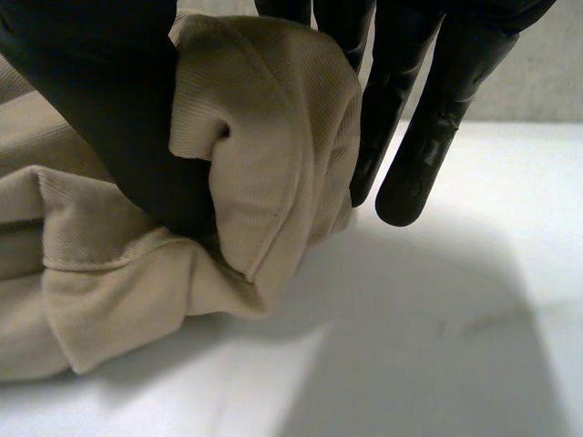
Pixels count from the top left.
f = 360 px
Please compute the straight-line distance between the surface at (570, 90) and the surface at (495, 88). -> about 9.2cm
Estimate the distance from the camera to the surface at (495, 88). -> about 52.1cm
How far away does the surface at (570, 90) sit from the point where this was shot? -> about 48.6cm
